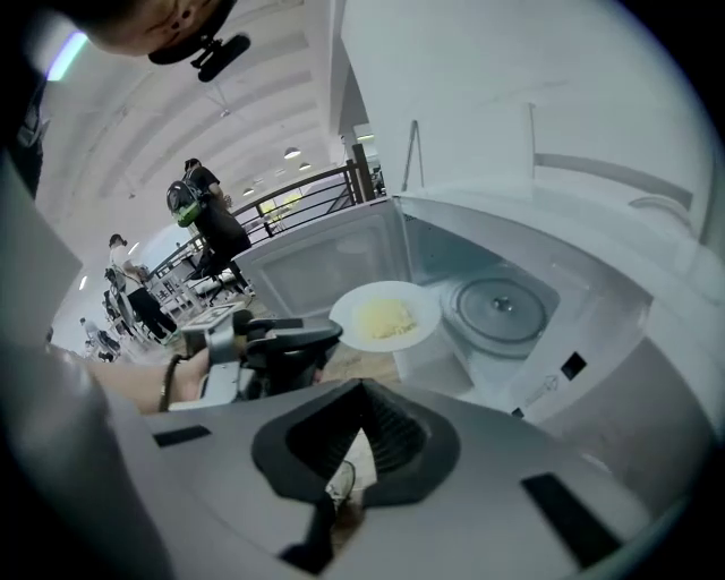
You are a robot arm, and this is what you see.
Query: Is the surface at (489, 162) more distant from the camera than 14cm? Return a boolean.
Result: True
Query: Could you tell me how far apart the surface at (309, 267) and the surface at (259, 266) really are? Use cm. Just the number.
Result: 10.4
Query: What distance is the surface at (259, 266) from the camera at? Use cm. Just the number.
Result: 31.5
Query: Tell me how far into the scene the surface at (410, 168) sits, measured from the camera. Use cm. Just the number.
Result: 77.6
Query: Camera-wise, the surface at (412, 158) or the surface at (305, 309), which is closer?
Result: surface at (305, 309)
